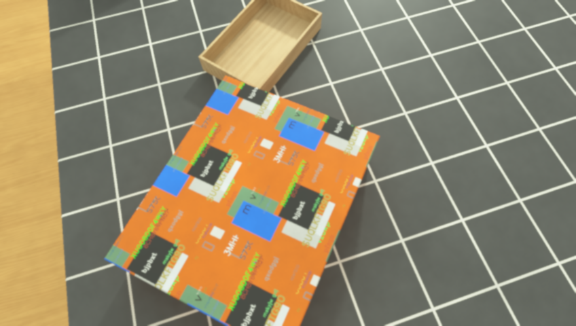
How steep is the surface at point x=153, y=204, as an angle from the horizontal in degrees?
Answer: 0°.
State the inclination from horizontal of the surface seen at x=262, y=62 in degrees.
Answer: 0°.
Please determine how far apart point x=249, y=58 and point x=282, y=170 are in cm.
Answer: 17 centimetres.
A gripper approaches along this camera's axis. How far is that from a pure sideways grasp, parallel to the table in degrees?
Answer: 66°.
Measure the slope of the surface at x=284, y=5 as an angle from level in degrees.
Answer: 90°.
